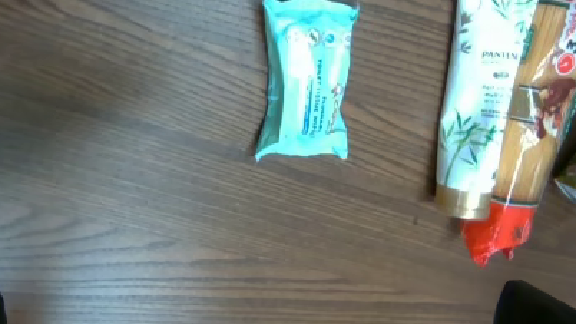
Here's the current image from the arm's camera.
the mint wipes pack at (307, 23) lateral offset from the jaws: right 0.050 meters
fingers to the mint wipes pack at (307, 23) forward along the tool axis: 0.284 meters
